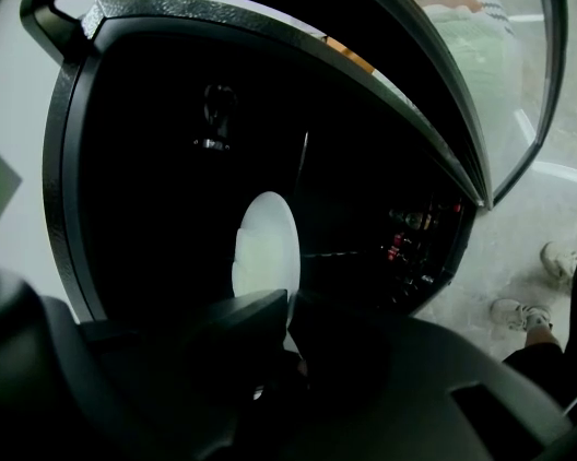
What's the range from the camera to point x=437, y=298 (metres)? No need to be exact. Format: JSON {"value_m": 0.62}
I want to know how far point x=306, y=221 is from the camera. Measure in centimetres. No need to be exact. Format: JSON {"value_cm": 49}
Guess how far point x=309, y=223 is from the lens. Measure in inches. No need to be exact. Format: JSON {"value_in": 20}
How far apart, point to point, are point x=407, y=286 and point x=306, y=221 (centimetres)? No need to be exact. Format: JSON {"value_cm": 39}
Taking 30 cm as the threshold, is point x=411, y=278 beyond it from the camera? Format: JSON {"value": true}
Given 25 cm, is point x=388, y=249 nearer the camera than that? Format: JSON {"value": false}
